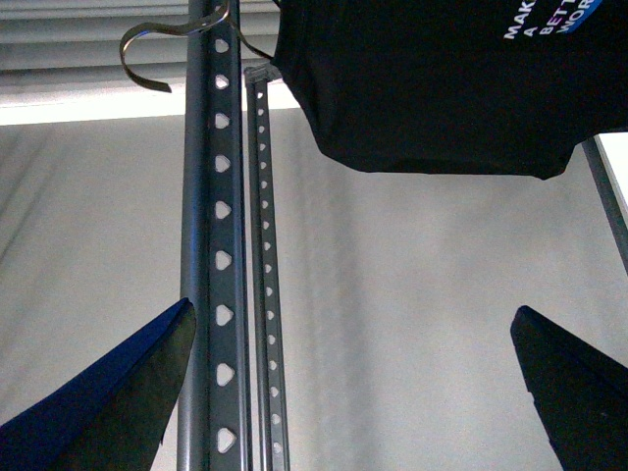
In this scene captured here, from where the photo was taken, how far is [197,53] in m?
0.428

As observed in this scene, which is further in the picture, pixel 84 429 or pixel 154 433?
pixel 154 433

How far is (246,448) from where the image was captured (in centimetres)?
33.1

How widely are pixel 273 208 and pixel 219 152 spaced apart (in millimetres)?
426

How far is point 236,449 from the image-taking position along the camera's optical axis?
0.328m

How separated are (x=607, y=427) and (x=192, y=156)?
39.0 centimetres

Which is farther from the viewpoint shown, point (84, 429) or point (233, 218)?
point (233, 218)

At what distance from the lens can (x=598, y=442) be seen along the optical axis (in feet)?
0.243

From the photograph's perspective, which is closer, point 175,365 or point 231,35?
point 175,365

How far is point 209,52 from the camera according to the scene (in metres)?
0.434

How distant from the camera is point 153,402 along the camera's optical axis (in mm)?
80

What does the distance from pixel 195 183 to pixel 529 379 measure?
35.3cm

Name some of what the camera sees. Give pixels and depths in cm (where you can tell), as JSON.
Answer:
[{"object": "bar", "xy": [221, 255], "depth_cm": 38.7}, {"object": "shirt", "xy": [432, 88]}]

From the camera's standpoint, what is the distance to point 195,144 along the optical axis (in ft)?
1.316

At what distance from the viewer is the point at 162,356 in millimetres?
82

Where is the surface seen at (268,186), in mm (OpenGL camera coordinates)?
(-94, 113, -818)

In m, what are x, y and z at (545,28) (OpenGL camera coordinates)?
(0.255, 0.234, -0.427)

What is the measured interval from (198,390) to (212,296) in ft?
0.281
